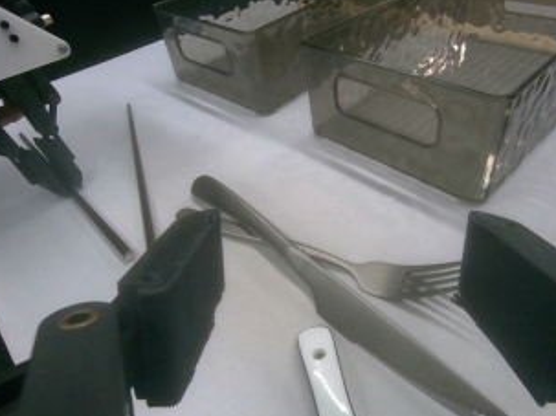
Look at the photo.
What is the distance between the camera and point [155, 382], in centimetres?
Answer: 7.0 cm
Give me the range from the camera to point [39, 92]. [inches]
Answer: 11.2 in
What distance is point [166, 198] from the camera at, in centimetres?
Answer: 30.0 cm
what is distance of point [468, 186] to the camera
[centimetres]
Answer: 23.9 cm
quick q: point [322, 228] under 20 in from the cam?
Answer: yep
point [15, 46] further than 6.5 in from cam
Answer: yep
